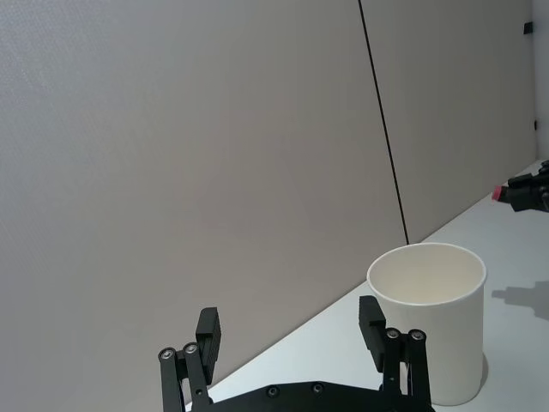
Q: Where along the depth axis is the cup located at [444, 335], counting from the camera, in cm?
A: roughly 23.9 centimetres
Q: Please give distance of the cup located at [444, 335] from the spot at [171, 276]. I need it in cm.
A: roughly 24.7 centimetres
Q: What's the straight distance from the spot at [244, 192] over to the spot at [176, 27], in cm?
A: roughly 17.2 centimetres
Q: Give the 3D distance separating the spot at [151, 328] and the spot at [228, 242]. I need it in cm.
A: roughly 11.3 centimetres
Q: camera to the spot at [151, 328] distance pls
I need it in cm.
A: roughly 33.3 centimetres
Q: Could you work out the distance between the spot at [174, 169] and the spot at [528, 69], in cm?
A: roughly 66.6 centimetres
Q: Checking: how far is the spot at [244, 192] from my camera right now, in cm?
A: roughly 36.7 centimetres
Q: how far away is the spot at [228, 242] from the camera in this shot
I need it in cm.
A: roughly 36.5 centimetres
